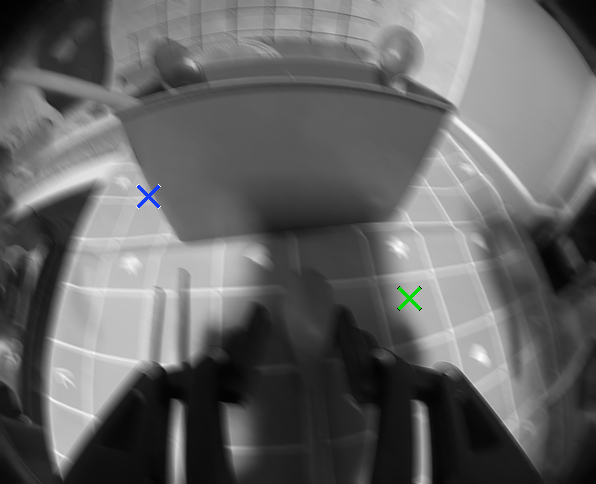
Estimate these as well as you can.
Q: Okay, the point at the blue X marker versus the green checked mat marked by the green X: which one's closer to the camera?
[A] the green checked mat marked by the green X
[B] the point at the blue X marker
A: A
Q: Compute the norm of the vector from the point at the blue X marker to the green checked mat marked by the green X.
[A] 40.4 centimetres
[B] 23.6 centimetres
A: B
